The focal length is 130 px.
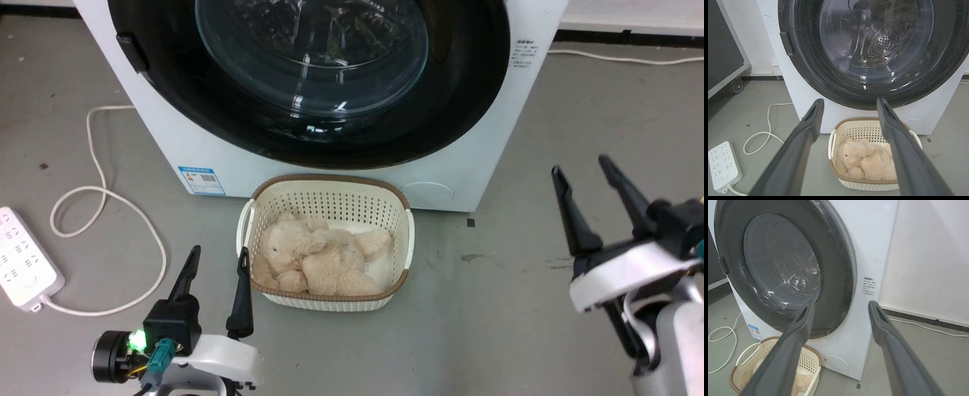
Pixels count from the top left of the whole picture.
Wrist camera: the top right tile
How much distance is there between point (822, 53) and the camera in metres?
0.406

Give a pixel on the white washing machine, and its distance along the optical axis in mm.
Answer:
[933, 108], 474 mm

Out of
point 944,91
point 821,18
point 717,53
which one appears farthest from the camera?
point 717,53

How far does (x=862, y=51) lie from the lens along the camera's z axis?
42.4 centimetres

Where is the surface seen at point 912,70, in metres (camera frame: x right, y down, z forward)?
(0.223, -0.083, 0.378)

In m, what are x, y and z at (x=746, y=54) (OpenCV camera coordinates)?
(-0.707, -0.341, 1.084)

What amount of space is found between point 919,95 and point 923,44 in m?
0.152

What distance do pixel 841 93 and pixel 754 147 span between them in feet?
1.806

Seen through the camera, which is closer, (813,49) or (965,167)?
(813,49)

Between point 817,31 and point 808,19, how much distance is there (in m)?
0.037

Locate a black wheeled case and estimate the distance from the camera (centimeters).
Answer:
(708, 54), 81.7 centimeters

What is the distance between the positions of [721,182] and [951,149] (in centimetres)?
96.8

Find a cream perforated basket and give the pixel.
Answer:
(833, 141)

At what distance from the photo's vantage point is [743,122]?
0.846 m

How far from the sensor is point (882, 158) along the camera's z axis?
0.450 m

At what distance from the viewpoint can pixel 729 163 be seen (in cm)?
61.0

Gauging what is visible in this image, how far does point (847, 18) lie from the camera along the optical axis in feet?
1.193

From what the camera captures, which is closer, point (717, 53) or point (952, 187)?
point (952, 187)

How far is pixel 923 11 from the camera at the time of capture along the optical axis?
31.0 centimetres

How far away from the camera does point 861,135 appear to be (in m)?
0.580
